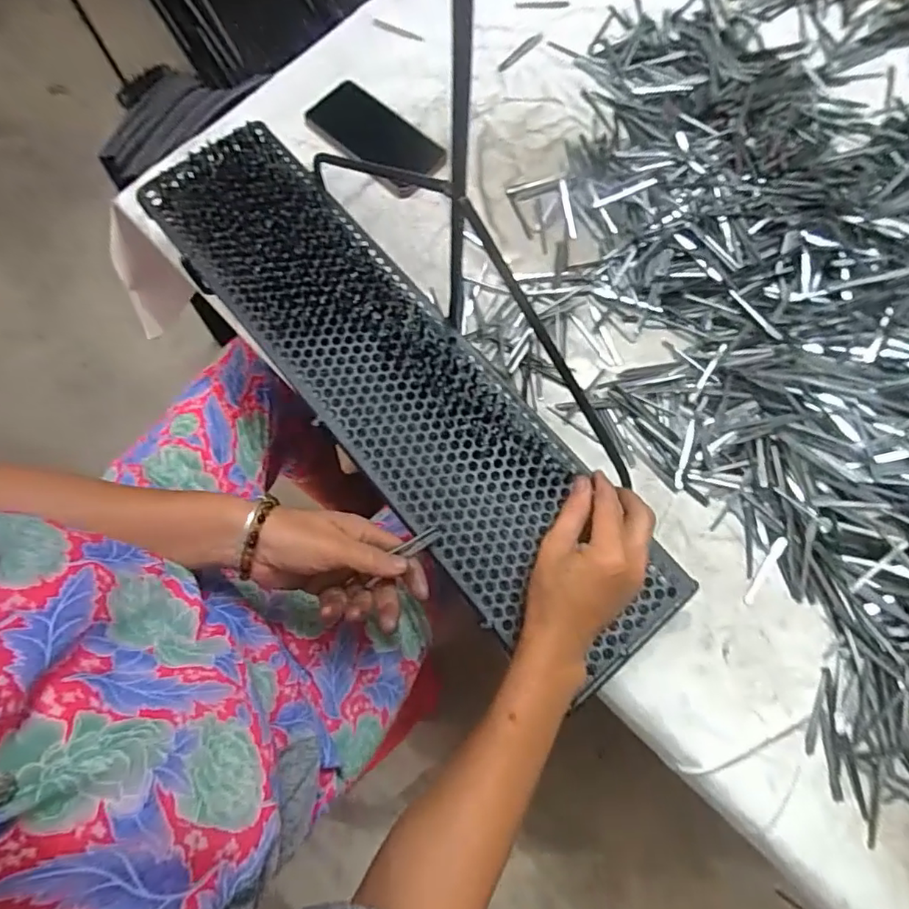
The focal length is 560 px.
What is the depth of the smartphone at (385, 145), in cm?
62.4
